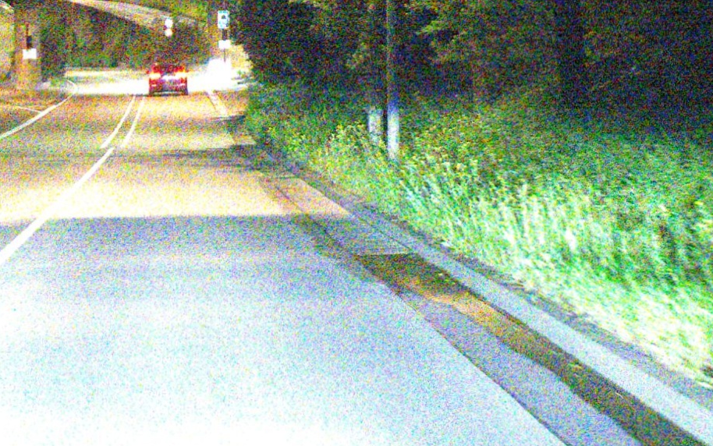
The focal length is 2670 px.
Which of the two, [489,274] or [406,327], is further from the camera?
[489,274]

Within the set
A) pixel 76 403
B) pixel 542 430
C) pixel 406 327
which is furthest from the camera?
pixel 406 327

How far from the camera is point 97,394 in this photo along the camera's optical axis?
13.5m

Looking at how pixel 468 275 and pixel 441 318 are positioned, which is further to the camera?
pixel 468 275

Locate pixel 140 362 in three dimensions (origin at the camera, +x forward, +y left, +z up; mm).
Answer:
(15006, 1216, -781)

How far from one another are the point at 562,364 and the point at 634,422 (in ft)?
7.25

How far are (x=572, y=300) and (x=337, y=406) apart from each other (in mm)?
4089

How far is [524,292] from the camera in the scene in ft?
60.8

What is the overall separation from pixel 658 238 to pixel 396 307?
1.96 meters

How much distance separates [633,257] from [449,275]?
4291 millimetres

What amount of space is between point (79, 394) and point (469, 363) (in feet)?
8.68

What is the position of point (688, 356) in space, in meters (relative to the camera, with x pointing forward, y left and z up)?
(12.99, -1.59, -0.64)

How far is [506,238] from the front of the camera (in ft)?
67.4

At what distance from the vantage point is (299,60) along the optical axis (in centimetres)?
6506

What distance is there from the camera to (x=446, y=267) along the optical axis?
2299cm

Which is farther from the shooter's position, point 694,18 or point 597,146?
point 694,18

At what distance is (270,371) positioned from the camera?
48.1 ft

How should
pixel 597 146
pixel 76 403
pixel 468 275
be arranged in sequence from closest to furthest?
pixel 76 403
pixel 468 275
pixel 597 146

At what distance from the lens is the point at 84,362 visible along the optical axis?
49.3ft

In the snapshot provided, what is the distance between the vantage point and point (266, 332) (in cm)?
1718

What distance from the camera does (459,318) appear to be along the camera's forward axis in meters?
18.0

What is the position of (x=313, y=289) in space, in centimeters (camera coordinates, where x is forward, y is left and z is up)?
(2082, 33, -51)

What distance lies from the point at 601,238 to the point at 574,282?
2377 mm
